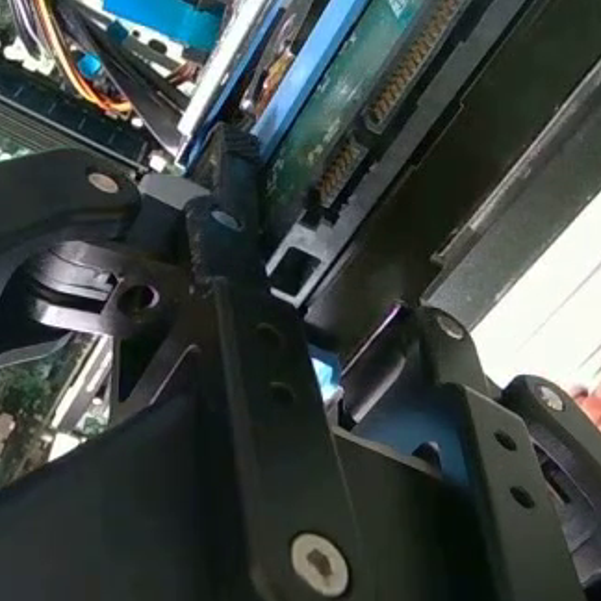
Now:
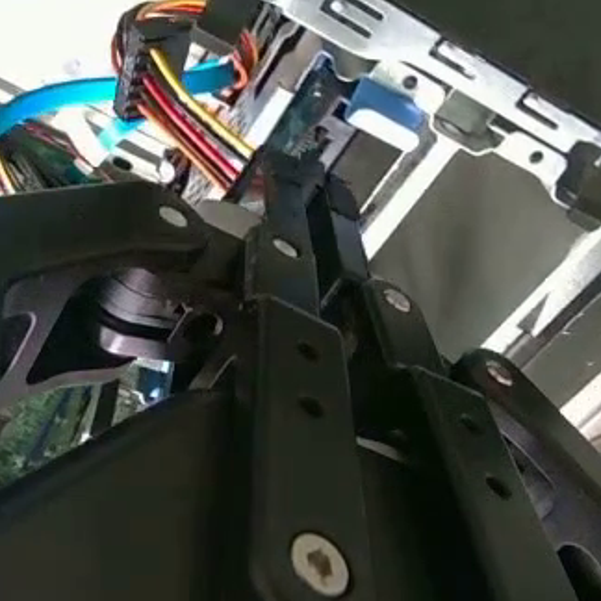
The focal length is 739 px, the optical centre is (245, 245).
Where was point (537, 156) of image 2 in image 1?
out of view
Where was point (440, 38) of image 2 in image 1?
out of view
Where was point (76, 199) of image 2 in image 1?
on the gripper
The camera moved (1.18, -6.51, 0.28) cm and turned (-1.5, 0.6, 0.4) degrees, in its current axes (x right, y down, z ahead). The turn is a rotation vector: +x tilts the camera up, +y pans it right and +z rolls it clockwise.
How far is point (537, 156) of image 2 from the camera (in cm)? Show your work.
Match in image 1: out of view, so can't triangulate
Depth by eye ≈ 16.9 cm
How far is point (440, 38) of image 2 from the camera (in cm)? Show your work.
Match in image 1: out of view, so can't triangulate
Depth by eye ≈ 14.4 cm
